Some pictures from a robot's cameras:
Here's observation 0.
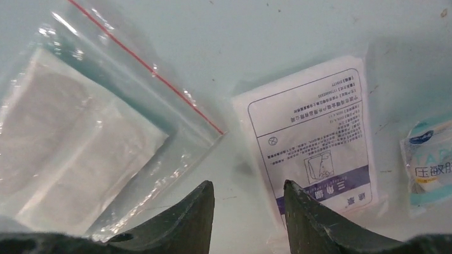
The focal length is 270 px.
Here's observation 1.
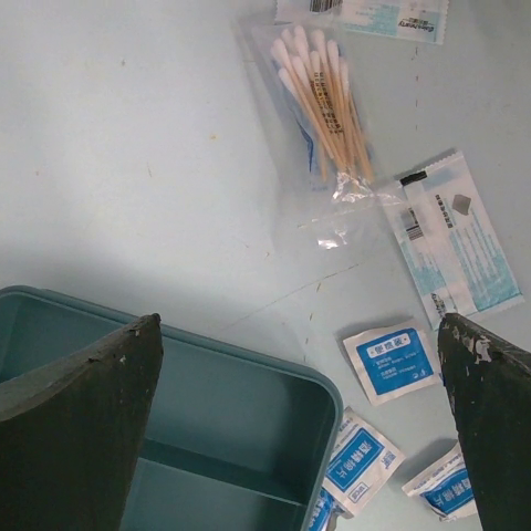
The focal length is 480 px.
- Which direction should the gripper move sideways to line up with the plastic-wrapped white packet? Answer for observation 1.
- Right.
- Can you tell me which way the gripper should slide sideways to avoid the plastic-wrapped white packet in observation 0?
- Left.
